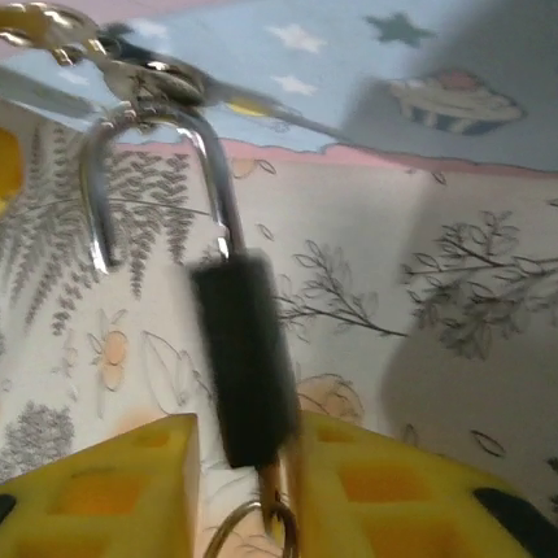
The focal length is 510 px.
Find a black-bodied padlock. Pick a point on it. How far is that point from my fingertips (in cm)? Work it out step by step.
Where the fingertips would meet: at (243, 439), depth ≈ 9.3 cm
Black-bodied padlock: at (240, 327), depth ≈ 8.5 cm
Forward = object depth - fingertip depth = 8.5 - 9.3 = -0.8 cm
Right of the fingertips ≈ -0.1 cm
Down from the fingertips ≈ -2.2 cm
Straight-line distance = sqrt(forward^2 + right^2 + down^2) = sqrt((-0.8)^2 + (-0.1)^2 + (-2.2)^2) = 2.3 cm
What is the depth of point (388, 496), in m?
0.073
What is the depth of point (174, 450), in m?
0.076
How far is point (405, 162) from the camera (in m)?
0.100
